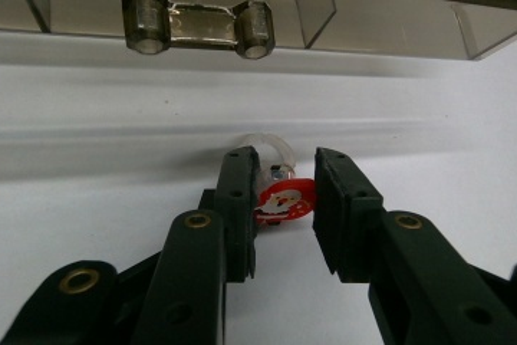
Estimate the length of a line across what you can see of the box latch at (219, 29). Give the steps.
Real size ≈ 3.3 cm
Edge pixels: (124, 29), (273, 29)
Apparent size = 273 − 124 = 149 px
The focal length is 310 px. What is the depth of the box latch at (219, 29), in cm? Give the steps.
Depth = focal length × real size ÷ apparent size = 310 × 3.3 ÷ 149 = 6.9 cm
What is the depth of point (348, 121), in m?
0.133
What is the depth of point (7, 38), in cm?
10.2
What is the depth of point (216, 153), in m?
0.112
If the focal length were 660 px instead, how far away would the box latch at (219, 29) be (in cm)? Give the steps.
Depth = focal length × real size ÷ apparent size = 660 × 3.3 ÷ 149 = 14.6 cm
